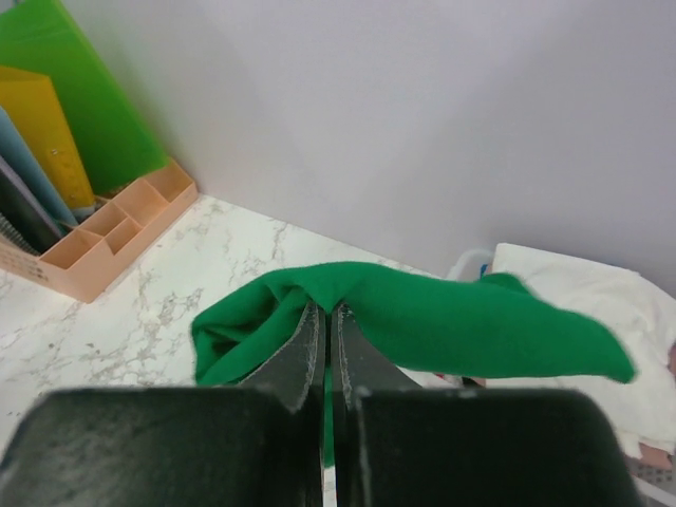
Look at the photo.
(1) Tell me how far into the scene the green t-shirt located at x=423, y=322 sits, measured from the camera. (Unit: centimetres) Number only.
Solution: 18.1
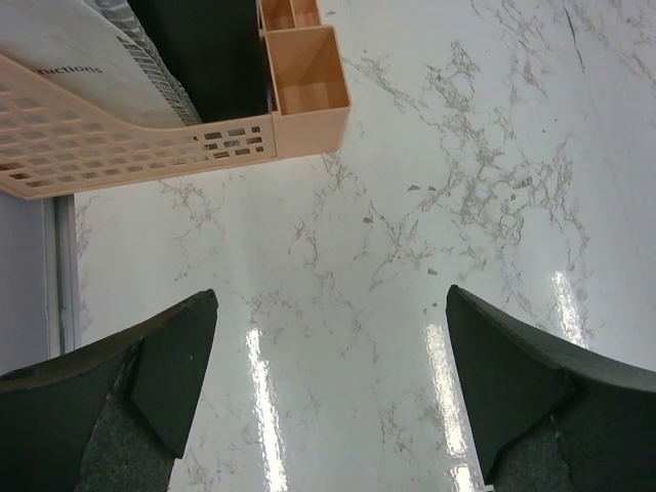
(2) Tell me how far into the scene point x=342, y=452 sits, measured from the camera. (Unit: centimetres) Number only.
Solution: 37.7
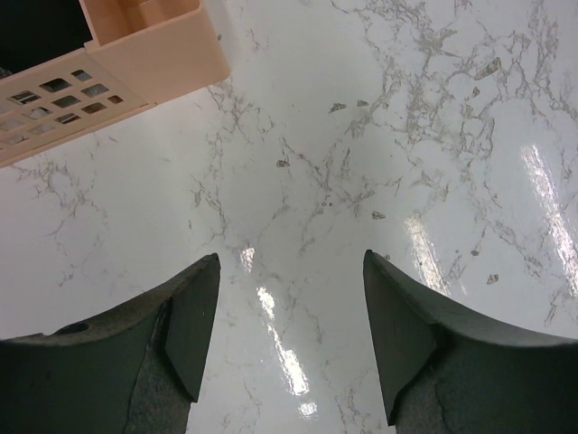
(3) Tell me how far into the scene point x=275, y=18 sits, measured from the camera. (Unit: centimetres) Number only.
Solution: 28.4
